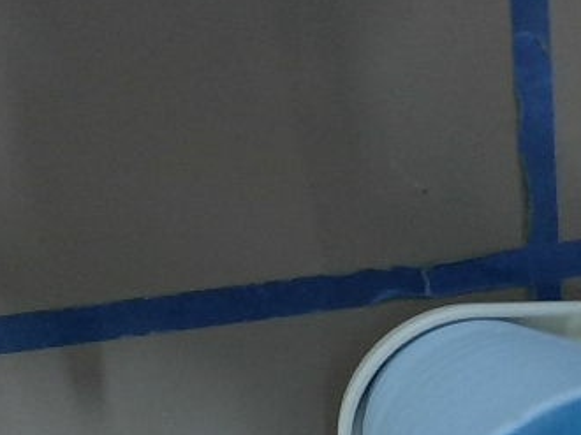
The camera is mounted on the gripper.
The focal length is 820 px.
[INFO] the point at (113, 7) depth from viewpoint: 19.5 centimetres.
[INFO] viewer distance to the point at (222, 360): 20.7 centimetres.
[INFO] the point at (548, 191) depth: 21.4 centimetres.
[INFO] the point at (439, 247) camera depth: 21.2 centimetres.
